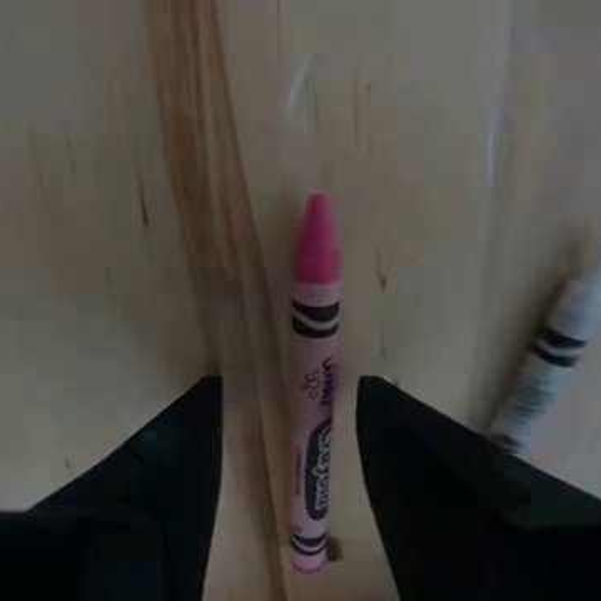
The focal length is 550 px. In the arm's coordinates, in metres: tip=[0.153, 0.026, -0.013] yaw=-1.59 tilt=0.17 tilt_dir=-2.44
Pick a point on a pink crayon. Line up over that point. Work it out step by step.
Pink crayon: pixel (314, 361)
Going straight down, the gripper lands at: (294, 395)
Error right in the picture ≈ 0.003 m
Error up in the picture ≈ 0.009 m
Picture right, in the arm's axes = (cos(yaw), sin(yaw)) = (cos(-1.59), sin(-1.59)) = (-0.019, -1.000)
Picture up, in the arm's axes = (-sin(yaw), cos(yaw)) = (1.000, -0.019)
Move = error right · picture right + error up · picture up = 0.003 · (-0.019, -1.000) + 0.009 · (1.000, -0.019) = (0.009, -0.003) m
New position = tip + move = (0.153, 0.026) + (0.009, -0.003) = (0.162, 0.023) m
Length of the move = √(0.009² + (-0.003)²) = 0.009 m
Lined up to begin with (within 0.02 m)? 0.009 < 0.02, so yes
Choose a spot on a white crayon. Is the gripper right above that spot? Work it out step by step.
White crayon: pixel (558, 341)
Going straight down, the gripper lands at: (294, 395)
Error right in the picture ≈ 0.055 m
Error up in the picture ≈ 0.008 m
Picture right, in the arm's axes = (cos(yaw), sin(yaw)) = (cos(-1.59), sin(-1.59)) = (-0.019, -1.000)
Picture up, in the arm's axes = (-sin(yaw), cos(yaw)) = (1.000, -0.019)
Move = error right · picture right + error up · picture up = 0.055 · (-0.019, -1.000) + 0.008 · (1.000, -0.019) = (0.007, -0.055) m
New position = tip + move = (0.153, 0.026) + (0.007, -0.055) = (0.160, -0.029) m
Length of the move = √(0.007² + (-0.055)²) = 0.055 m
Lined up (within 0.02 m)? 0.055 ≥ 0.02, so no
